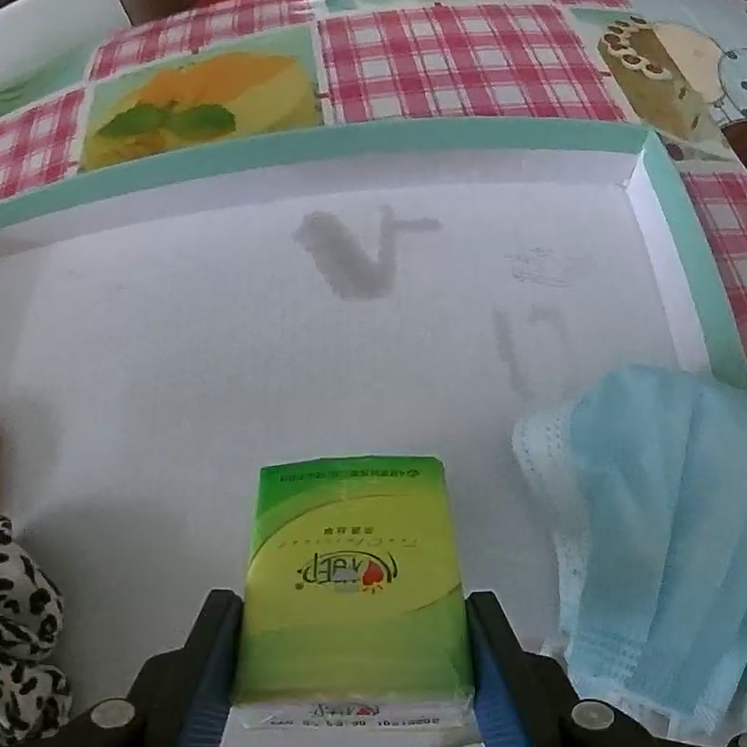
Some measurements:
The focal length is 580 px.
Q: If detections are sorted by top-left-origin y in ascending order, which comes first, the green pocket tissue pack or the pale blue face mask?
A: the pale blue face mask
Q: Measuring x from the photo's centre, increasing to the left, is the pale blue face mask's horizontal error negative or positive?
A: negative
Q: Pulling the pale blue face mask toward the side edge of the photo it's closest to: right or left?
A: right
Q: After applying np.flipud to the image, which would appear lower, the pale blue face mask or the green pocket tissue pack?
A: the pale blue face mask
